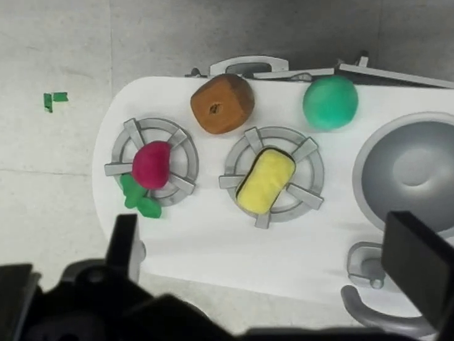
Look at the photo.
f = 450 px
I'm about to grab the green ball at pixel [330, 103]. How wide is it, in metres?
Approximately 0.065 m.
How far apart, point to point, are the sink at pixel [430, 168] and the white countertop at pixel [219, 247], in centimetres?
I'd say 29.9 cm.
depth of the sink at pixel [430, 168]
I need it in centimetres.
Its depth is about 57.5 cm.
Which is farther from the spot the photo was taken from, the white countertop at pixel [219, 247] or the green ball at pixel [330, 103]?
The white countertop is farther.
